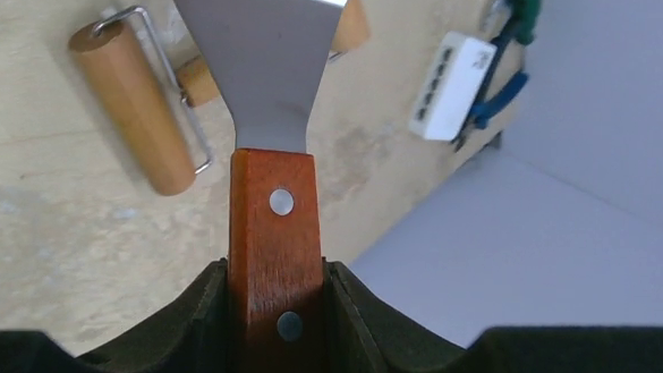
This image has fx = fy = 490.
If the robot picked up the white box at (464,56), it would carry it to the wooden roller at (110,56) by moving it to the left in the frame.
the depth move for the white box at (464,56) to reach the wooden roller, relative to the camera, is closer
